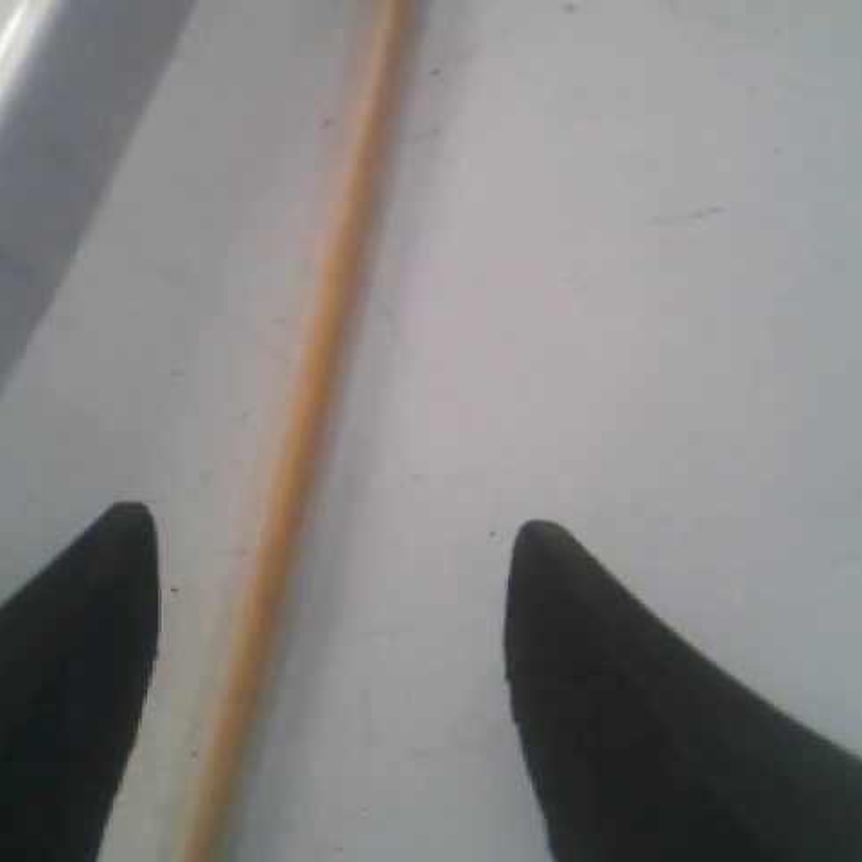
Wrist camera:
Question: Side offset from my fingertips to the single wooden chopstick seen at (316,360)? Tell me briefly.
Answer: Close to 3 millimeters left.

Question: From the end effector's own viewpoint, up or down to point at the single wooden chopstick seen at (316,360)? Answer in a sentence.
Answer: Shift up.

Question: How far does the arm still need to advance before the fingertips are even with the single wooden chopstick seen at (316,360)? Tell me briefly.
Answer: About 58 millimeters.

